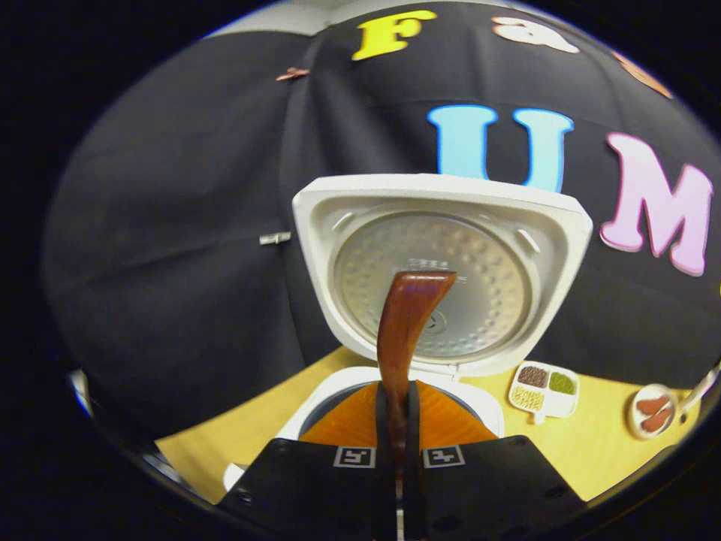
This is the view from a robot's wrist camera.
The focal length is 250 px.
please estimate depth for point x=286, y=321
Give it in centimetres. 81.2
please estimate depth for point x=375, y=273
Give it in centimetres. 21.9
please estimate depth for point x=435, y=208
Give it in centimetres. 15.8
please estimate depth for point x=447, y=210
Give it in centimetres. 15.5
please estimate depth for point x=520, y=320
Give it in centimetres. 17.3
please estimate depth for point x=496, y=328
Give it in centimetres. 18.9
